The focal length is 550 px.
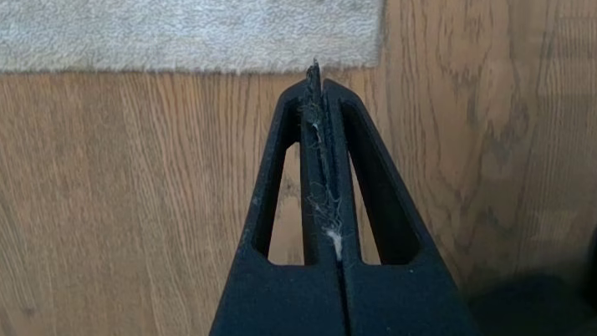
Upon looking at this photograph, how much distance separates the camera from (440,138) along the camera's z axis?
51.8 centimetres

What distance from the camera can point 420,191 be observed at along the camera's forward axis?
0.55m

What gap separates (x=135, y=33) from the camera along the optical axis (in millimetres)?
447

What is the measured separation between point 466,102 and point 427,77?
0.05m

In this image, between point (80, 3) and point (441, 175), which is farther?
point (441, 175)

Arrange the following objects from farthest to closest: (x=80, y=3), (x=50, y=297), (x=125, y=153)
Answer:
(x=50, y=297)
(x=125, y=153)
(x=80, y=3)

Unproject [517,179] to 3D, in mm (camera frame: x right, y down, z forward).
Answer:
(214, 10, 541)

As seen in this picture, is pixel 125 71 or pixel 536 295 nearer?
pixel 125 71

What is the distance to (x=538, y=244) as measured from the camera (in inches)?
22.83

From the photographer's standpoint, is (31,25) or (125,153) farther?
(125,153)

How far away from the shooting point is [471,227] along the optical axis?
22.40 inches

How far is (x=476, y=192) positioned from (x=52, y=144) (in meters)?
0.42

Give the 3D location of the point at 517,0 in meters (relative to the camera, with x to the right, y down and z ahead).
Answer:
(0.185, -0.142, 0.455)

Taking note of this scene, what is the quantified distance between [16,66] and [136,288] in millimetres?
273

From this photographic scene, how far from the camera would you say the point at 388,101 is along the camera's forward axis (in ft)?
1.64

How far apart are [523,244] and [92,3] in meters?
0.48

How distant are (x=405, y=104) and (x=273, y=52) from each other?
136mm

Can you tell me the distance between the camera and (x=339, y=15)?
44.0 centimetres

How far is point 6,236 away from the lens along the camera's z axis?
0.57 meters

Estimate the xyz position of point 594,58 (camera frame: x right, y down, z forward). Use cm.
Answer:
(26.1, -9.8, 48.1)

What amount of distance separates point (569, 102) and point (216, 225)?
14.14 inches

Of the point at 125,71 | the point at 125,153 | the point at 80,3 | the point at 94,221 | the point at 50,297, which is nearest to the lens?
the point at 80,3

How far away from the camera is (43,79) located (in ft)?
1.57
